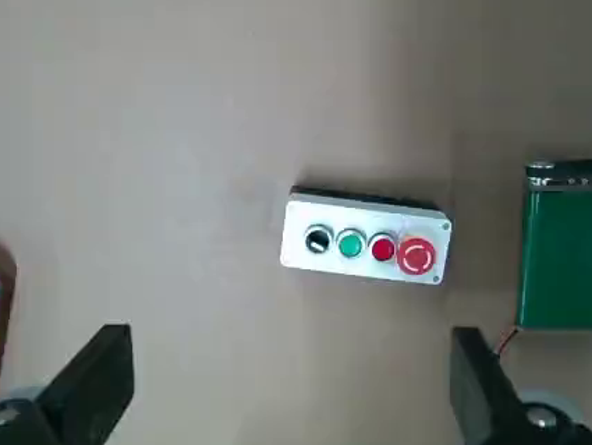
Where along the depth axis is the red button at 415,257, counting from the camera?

53.6 centimeters

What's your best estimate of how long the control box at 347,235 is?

16.9 centimeters

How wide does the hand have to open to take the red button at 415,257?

3.6 centimeters

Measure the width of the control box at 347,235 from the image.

7.9 centimeters

